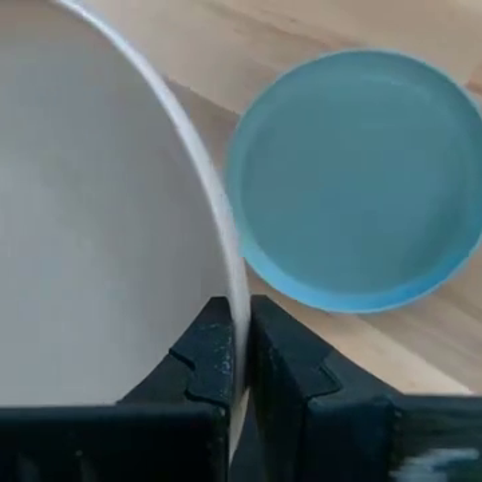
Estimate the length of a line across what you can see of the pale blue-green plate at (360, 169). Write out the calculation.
True size ≈ 18.7 cm
Edge pixels: (362, 51), (362, 311)
Size in the image = 311 - 51 = 260 px
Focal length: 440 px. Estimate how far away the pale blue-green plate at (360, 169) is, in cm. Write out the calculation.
Depth = focal length · true size / size in the image = 440 · 18.7 / 260 = 31.6 cm
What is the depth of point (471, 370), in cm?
30.2
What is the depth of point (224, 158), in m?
0.36
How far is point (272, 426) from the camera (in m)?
0.08
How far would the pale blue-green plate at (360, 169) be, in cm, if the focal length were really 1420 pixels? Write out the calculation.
Depth = focal length · true size / size in the image = 1420 · 18.7 / 260 = 102.1 cm
